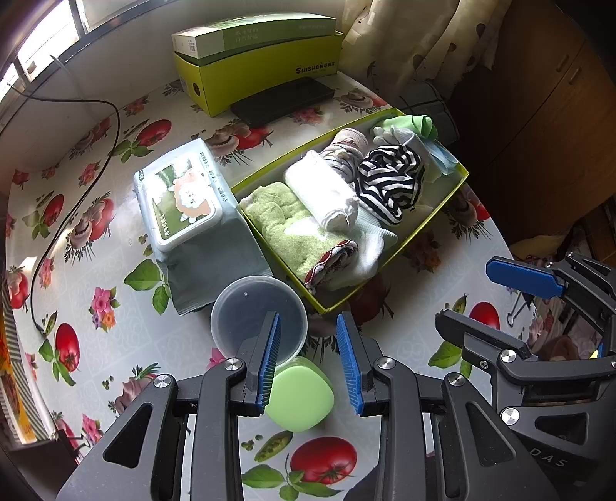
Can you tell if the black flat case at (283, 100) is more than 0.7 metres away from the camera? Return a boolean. False
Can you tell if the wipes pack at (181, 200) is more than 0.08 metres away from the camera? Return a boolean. True
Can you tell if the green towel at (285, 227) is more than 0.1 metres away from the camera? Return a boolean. True
